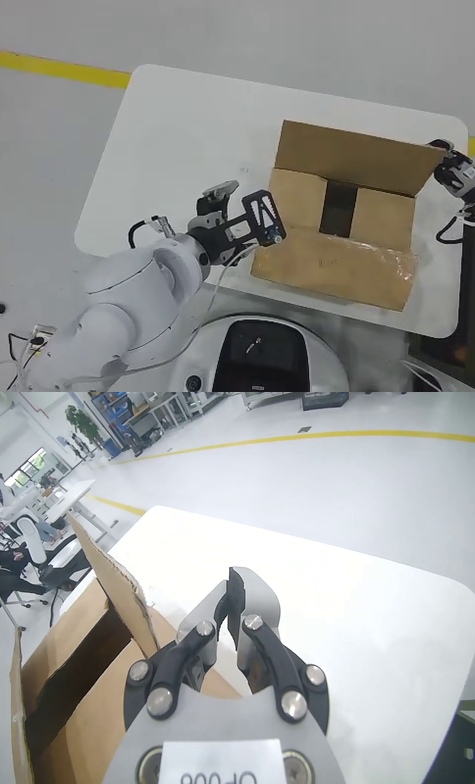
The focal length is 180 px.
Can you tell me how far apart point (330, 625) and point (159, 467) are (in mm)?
3759

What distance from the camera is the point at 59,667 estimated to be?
0.239 metres

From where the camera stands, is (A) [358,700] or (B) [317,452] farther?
(B) [317,452]

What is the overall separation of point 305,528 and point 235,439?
6.879ft

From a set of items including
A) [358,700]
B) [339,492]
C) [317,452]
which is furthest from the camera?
[317,452]

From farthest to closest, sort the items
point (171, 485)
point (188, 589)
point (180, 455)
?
point (180, 455) > point (171, 485) > point (188, 589)

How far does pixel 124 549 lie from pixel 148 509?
198.3cm

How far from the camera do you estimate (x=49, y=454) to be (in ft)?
14.938

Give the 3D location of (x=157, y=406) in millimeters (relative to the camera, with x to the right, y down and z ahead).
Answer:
(-1557, -3957, 3662)

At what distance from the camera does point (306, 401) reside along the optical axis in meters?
1.911

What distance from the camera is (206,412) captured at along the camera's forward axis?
3.799 m

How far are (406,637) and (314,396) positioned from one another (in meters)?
2.872

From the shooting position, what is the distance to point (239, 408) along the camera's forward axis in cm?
302.1

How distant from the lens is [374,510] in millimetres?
1005

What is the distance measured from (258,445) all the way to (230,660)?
246.9 centimetres

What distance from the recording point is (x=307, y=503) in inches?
49.38

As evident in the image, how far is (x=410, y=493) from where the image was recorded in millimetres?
955

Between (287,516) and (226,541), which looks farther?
(287,516)

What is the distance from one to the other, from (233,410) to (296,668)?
4432 mm

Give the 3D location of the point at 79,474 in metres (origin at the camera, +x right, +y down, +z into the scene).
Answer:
(-4.359, -3.248, 4.954)

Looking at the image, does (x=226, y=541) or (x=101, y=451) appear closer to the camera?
(x=226, y=541)

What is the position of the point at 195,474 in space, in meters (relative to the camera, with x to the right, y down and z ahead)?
(-0.443, -1.439, 2.302)

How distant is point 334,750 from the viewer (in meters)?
0.198
